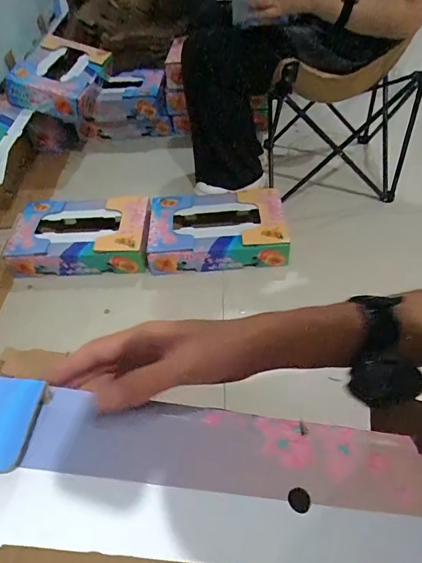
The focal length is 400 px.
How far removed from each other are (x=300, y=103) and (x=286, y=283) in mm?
531

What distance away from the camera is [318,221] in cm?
122.7

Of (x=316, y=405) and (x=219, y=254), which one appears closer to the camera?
(x=316, y=405)

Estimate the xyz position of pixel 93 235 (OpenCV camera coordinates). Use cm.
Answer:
(-34.6, -13.5, 117.9)

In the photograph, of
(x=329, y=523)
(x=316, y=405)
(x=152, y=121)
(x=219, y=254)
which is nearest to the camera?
(x=329, y=523)

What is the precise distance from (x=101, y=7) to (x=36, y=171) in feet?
2.726

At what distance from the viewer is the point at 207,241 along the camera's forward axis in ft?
3.671

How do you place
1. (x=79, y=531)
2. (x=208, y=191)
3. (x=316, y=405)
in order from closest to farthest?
(x=79, y=531) → (x=316, y=405) → (x=208, y=191)

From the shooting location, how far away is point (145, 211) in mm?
1223

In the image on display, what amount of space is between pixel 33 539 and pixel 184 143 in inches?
64.14

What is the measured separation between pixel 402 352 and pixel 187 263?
813 millimetres

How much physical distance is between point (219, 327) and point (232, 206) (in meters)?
0.933

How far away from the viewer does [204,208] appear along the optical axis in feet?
4.084

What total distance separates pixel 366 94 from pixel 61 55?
1.069 metres

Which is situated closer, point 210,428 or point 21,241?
point 210,428

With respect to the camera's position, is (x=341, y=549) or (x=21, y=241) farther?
(x=21, y=241)

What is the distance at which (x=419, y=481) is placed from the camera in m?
0.273

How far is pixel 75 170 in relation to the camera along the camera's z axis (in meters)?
1.483

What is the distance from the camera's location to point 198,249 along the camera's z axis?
1114 millimetres

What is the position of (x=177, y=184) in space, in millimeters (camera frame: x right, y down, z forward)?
(-121, -350, 1446)

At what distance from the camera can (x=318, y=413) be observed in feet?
1.279

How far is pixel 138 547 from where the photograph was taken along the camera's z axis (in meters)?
0.223

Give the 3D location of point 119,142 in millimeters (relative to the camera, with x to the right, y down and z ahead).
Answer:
(-380, -578, 1672)
